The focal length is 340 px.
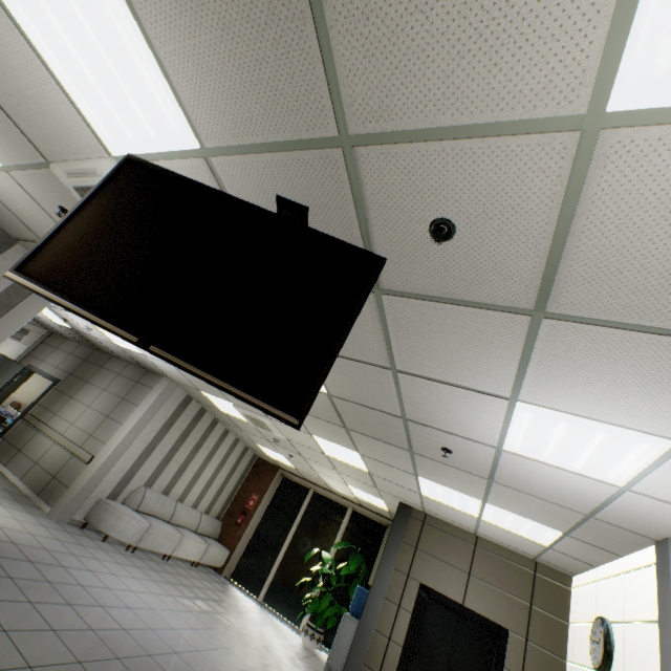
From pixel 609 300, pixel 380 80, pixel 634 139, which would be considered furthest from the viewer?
pixel 609 300

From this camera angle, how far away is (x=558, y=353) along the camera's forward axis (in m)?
2.09

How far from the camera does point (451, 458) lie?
4.14 metres

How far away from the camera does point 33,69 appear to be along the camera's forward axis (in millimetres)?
2211

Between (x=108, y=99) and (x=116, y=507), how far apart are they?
768 cm

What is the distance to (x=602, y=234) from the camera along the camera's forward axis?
57.4 inches

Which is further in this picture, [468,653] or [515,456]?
[468,653]

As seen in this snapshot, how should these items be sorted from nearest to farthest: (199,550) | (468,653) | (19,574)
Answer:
(19,574), (468,653), (199,550)

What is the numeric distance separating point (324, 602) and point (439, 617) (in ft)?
9.52

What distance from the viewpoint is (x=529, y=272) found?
1746mm

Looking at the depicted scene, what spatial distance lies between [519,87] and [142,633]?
6.31m

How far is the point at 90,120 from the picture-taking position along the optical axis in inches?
92.0

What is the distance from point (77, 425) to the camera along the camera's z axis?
788 centimetres

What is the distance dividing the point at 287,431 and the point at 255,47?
20.7ft

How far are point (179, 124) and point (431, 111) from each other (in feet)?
4.97

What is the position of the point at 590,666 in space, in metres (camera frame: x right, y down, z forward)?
(3.31, 4.28, 4.34)

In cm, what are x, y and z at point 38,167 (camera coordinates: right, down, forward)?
(-282, -159, 318)

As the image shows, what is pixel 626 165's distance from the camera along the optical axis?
4.08ft

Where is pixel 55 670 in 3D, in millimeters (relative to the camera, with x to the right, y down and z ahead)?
(-2384, 2847, 2852)

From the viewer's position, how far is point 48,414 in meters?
8.34

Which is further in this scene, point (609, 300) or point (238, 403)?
point (238, 403)

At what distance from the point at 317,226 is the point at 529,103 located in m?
1.26

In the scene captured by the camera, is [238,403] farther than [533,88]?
Yes
